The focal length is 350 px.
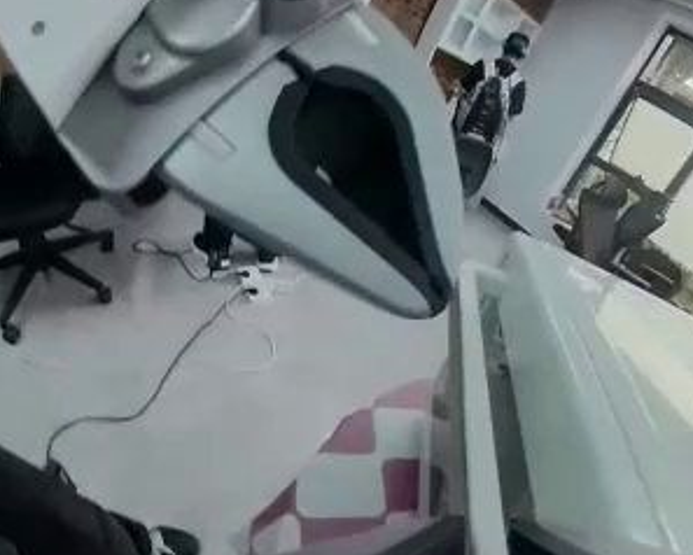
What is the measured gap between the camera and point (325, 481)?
1.120 feet

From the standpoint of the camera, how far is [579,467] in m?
0.110

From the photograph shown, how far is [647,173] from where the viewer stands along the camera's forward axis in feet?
7.678

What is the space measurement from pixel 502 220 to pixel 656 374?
3641 mm

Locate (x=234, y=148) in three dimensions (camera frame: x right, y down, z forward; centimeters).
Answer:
(-3.3, -3.7, 10.7)

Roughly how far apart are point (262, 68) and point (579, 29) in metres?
3.960

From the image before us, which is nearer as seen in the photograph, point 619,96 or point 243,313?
point 243,313

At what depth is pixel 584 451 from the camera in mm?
113

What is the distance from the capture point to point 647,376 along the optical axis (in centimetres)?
15.7

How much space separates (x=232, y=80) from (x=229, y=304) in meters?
1.596

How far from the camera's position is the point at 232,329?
1500 millimetres

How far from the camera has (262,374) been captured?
134.5 cm

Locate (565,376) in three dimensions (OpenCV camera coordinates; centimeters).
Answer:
(10.7, 4.9, 14.6)

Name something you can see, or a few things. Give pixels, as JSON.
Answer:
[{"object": "white door handle", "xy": [477, 439]}]

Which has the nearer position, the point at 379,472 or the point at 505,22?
the point at 379,472

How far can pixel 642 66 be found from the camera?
88.40 inches

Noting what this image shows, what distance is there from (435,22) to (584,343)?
3.271 metres

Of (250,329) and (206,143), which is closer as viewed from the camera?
(206,143)
